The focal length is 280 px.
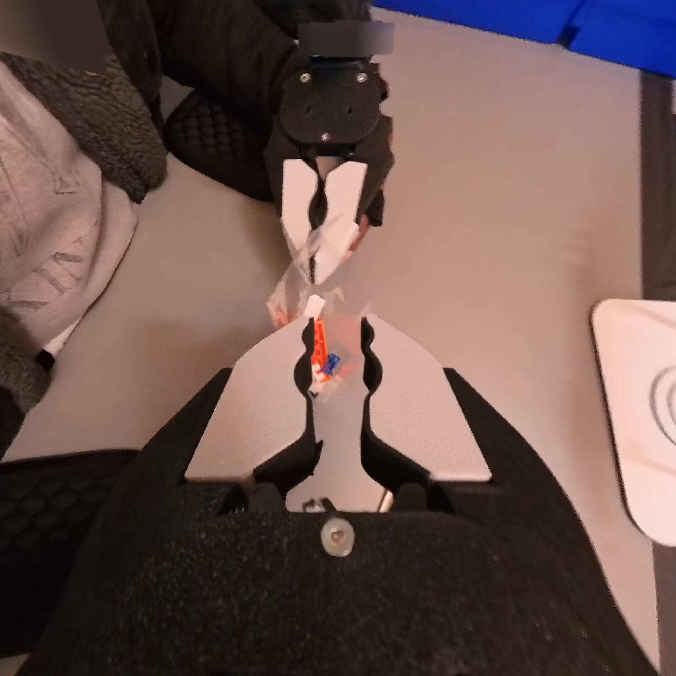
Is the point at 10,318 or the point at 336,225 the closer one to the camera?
the point at 336,225

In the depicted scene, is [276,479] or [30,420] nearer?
[276,479]

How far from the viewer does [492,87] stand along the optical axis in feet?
1.246

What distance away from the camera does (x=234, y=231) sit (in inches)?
12.23

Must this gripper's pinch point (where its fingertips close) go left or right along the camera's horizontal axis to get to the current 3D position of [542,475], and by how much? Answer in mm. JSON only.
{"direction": "right", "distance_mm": 46}

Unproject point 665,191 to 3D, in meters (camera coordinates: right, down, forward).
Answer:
(0.399, -0.179, 0.346)

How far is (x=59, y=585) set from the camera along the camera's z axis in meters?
0.207

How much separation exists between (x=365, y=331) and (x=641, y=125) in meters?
0.537

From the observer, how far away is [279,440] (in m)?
0.070

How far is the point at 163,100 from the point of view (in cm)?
35.2

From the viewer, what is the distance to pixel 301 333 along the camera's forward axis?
0.112 m

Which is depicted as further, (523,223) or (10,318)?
(523,223)

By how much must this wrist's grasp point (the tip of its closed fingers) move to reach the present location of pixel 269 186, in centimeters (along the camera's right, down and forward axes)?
(-7.6, -15.7, 16.7)

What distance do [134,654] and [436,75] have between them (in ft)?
1.798

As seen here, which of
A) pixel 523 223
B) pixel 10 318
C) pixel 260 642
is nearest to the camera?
pixel 260 642

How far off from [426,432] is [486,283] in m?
0.283

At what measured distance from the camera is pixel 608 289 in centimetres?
30.9

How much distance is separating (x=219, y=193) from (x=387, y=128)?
0.213 meters

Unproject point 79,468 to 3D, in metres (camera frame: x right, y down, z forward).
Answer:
(-0.207, 0.105, 0.228)

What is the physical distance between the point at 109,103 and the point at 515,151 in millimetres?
426

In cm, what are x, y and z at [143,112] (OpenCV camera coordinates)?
(-17.1, -19.8, 24.9)

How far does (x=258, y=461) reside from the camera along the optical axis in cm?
6.6

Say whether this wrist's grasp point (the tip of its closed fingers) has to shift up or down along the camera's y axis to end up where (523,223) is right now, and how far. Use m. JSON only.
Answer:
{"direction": "up", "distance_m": 0.123}

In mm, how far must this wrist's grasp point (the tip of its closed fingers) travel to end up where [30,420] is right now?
307

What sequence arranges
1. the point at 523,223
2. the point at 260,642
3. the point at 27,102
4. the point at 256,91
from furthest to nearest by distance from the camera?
the point at 523,223, the point at 256,91, the point at 27,102, the point at 260,642

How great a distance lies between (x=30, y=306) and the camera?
23.8cm
